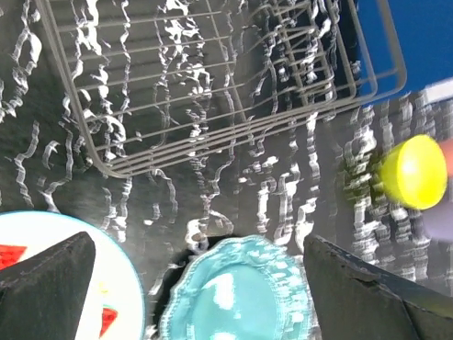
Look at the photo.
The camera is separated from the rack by 42.8 centimeters.
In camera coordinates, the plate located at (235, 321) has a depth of 43.0 centimeters.
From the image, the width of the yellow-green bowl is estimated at 11.0 centimeters.
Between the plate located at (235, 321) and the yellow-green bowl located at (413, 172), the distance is 38.6 centimeters.
